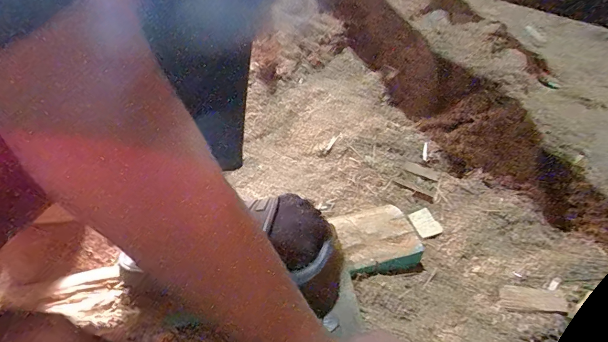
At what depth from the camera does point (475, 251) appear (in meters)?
0.472

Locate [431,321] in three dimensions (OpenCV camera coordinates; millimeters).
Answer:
(144, 170, 410)

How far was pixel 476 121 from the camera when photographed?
1.960 ft

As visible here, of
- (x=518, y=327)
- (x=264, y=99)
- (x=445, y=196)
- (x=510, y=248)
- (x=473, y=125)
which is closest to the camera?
(x=518, y=327)

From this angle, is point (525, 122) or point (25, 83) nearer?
point (25, 83)

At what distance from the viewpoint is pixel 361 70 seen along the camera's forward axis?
72.8 centimetres

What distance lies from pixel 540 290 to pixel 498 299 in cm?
5.1

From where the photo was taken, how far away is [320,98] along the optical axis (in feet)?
2.285

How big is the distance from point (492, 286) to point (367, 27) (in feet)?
2.108

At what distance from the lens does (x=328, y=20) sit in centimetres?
81.7

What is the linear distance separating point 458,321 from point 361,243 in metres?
0.137

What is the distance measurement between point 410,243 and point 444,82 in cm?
45.9

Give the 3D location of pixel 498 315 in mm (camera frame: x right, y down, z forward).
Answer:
(222, 164, 414)

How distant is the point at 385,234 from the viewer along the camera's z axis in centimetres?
45.9

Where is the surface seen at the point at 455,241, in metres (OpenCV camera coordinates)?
(0.202, 0.095, 0.484)

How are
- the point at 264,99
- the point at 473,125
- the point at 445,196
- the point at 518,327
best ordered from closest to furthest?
the point at 518,327 → the point at 445,196 → the point at 473,125 → the point at 264,99

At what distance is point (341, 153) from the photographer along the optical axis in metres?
0.591

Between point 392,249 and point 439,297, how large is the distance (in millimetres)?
78

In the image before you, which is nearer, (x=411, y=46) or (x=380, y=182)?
(x=380, y=182)

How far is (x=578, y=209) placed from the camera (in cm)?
49.8

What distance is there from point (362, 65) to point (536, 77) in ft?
1.067

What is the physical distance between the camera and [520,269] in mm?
444
